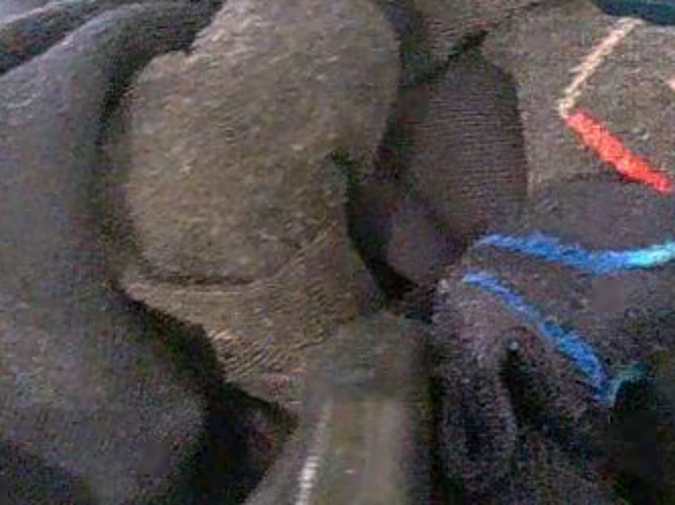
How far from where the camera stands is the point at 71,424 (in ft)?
0.392

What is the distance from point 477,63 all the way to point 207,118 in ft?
0.162

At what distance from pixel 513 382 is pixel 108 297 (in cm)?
5.8

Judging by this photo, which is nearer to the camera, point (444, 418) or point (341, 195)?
point (444, 418)

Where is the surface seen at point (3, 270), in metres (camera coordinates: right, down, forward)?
(-0.043, 0.002, 0.115)

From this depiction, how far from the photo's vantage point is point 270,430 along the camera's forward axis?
12.6 cm

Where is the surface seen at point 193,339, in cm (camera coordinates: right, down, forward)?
(-2.0, 1.2, 12.2)

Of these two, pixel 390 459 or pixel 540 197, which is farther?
pixel 540 197

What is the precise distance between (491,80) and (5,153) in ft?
0.235

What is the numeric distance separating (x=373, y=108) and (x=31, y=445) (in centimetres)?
6.7

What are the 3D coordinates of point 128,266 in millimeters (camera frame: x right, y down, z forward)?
(-28, 2, 117)

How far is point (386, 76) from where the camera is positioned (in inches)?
4.98

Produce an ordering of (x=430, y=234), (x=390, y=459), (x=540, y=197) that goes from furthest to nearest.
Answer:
(x=430, y=234), (x=540, y=197), (x=390, y=459)

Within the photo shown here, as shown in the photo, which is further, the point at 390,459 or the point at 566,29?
the point at 566,29

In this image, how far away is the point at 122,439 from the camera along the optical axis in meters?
0.120

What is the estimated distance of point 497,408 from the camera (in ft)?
0.281

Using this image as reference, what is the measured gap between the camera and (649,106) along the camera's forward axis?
117 millimetres

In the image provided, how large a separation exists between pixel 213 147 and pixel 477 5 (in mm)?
53

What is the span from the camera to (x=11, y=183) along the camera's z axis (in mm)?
113

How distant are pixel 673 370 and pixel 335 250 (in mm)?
54

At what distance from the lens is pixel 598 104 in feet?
0.388

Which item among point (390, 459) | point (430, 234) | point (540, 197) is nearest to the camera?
point (390, 459)

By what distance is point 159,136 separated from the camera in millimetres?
112
